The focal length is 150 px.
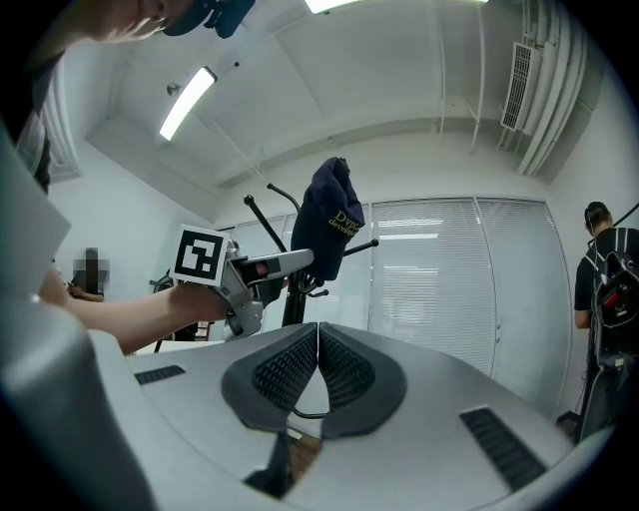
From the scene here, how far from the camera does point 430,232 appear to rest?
47.21 inches

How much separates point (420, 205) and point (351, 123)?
136.4 centimetres

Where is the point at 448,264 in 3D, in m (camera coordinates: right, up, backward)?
(1.108, -0.102, -1.068)

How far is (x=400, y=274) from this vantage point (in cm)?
122.3

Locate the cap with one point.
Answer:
(330, 225)

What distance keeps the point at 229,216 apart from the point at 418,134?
3284 mm

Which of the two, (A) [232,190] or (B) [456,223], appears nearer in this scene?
(B) [456,223]

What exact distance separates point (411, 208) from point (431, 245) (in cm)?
41.7

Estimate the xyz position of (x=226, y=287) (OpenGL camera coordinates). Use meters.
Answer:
(-0.115, -0.043, -0.165)

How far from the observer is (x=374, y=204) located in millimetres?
1489

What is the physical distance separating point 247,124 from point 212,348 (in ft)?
8.588

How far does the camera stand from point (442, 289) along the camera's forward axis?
1041 mm

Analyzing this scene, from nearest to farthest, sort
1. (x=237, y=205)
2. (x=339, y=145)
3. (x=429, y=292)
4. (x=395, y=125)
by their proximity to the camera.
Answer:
(x=429, y=292), (x=395, y=125), (x=339, y=145), (x=237, y=205)

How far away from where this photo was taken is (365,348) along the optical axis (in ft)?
0.227

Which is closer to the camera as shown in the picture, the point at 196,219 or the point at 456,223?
the point at 456,223

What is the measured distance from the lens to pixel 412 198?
134.7 cm

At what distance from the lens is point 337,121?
1.578m

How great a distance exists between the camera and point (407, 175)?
144.2 centimetres
